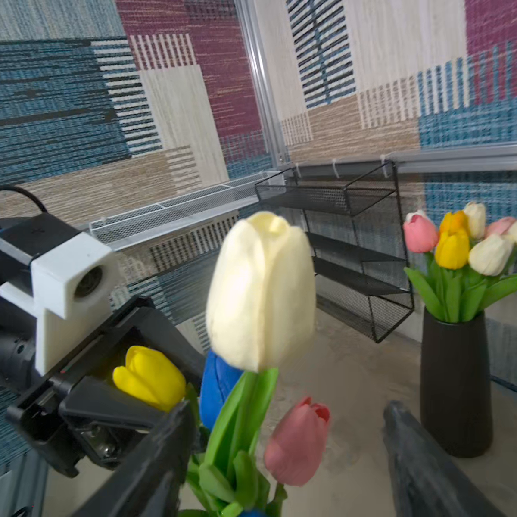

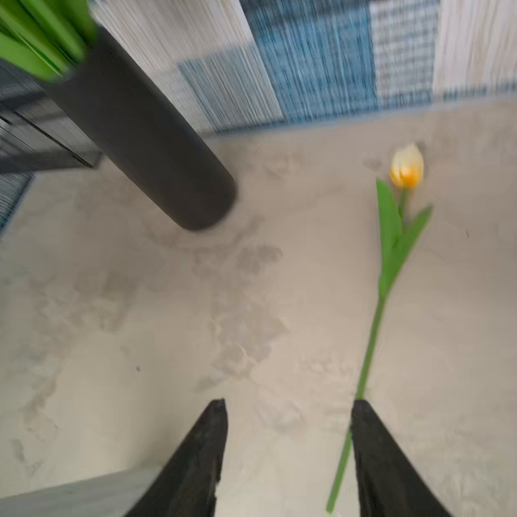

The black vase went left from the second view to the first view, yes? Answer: no
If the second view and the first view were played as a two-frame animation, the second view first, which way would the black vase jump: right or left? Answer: right
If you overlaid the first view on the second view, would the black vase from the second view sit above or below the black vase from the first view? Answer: above
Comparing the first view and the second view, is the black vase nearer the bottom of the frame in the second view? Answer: no
